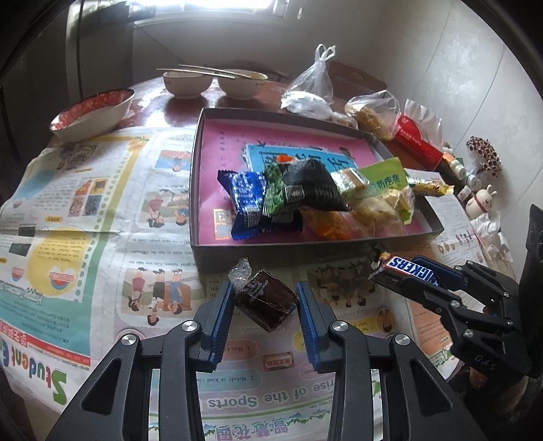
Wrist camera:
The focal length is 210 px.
The spot at pixel <301, 76> or the spot at pixel <164, 256>, which one's closer? Going with the spot at pixel <164, 256>.
Is the spot at pixel <275, 260> at a shallower depth than the spot at pixel <196, 94>? Yes.
Tell me which of the spot at pixel <371, 185> and the spot at pixel <169, 355> is more distant from the lens. Probably the spot at pixel <371, 185>.
how far is it the spot at pixel <371, 185> to the spot at pixel <377, 78>
Report lengths in mm. I'd say 1424 mm.
